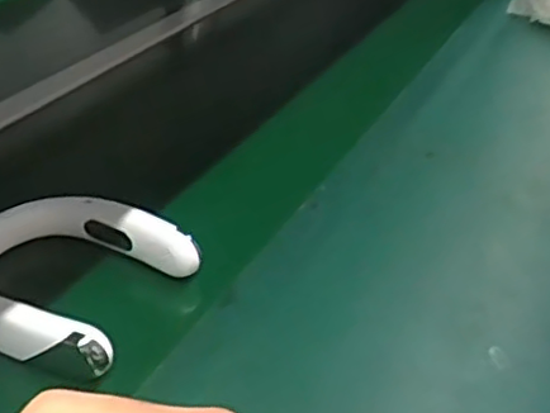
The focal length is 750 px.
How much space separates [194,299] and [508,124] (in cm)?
58.8

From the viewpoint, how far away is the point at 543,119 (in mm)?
1084

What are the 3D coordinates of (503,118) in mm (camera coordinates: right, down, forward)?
(353, -136, 1143)

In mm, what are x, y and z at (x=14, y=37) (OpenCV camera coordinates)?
(-555, -361, 1624)

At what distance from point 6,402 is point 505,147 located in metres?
0.749

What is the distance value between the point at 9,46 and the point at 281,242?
105.7 centimetres

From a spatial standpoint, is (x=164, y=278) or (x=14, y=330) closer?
(x=14, y=330)

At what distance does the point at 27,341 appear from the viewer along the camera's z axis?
640mm

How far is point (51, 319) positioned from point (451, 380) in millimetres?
356

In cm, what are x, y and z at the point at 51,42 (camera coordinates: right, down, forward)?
(-49.2, -36.2, 167.4)

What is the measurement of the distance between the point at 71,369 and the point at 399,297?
0.319 m

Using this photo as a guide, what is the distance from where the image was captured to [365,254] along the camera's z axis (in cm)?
80.9

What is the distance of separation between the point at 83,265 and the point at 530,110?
71.6 cm

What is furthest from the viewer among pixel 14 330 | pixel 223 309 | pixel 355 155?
pixel 355 155

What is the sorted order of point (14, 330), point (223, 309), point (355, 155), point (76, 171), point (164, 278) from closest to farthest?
point (14, 330)
point (223, 309)
point (164, 278)
point (355, 155)
point (76, 171)

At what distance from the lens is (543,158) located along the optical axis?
1031 millimetres

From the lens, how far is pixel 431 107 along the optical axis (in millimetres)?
1209

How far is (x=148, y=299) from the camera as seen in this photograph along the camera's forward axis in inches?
31.53

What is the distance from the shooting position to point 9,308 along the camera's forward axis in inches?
25.56

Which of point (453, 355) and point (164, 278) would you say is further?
point (164, 278)

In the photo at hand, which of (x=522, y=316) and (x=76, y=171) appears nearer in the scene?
(x=522, y=316)

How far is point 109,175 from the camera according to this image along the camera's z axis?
1.556 meters

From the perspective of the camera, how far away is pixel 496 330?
727mm
